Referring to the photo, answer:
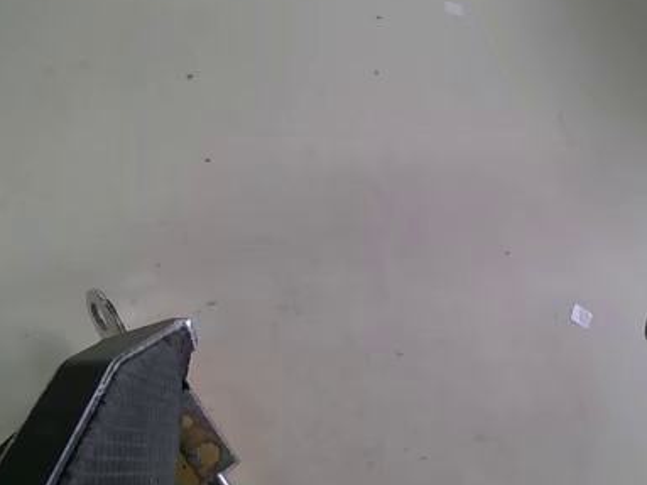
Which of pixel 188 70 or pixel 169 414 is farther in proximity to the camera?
pixel 188 70

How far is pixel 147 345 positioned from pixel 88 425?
0.063ft

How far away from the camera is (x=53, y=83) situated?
6.30 inches

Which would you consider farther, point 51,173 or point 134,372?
point 51,173

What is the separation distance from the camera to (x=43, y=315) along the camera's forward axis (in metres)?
0.130

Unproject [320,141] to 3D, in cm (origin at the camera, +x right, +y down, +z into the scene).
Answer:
(-0.1, -2.5, 16.9)

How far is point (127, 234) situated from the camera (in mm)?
145

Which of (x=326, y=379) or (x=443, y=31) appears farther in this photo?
(x=443, y=31)

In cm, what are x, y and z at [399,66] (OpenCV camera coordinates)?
(2.1, -4.9, 18.9)

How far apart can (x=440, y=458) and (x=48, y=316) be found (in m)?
0.083

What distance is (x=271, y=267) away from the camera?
0.486 ft

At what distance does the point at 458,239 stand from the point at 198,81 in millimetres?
75

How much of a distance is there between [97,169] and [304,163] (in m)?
0.048

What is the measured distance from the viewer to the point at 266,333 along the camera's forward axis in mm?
140

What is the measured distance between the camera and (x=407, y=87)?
18.5 cm

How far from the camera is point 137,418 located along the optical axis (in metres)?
0.078

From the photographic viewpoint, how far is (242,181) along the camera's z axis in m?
0.158

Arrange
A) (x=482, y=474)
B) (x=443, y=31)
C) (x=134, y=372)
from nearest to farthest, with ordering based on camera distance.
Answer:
1. (x=134, y=372)
2. (x=482, y=474)
3. (x=443, y=31)

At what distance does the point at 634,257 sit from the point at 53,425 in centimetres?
15.3

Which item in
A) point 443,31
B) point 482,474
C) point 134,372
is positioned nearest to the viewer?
point 134,372

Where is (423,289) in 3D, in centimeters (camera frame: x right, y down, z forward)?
(2.3, 1.1, 15.3)

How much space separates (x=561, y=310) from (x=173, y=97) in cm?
10.7

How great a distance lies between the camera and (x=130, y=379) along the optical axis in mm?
77
